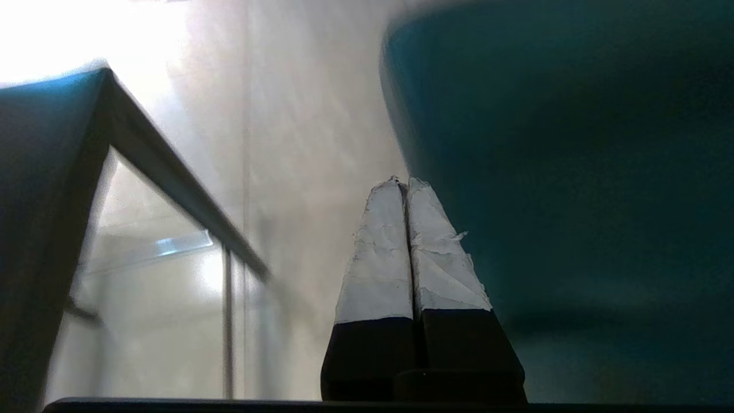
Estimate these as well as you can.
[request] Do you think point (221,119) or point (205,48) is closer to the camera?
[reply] point (221,119)
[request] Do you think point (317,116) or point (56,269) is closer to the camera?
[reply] point (56,269)
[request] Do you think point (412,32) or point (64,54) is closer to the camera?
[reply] point (412,32)
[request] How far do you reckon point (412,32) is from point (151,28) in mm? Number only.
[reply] 1480
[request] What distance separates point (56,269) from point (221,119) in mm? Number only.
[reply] 906
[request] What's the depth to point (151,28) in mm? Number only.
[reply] 1387
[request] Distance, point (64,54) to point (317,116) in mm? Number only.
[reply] 1009
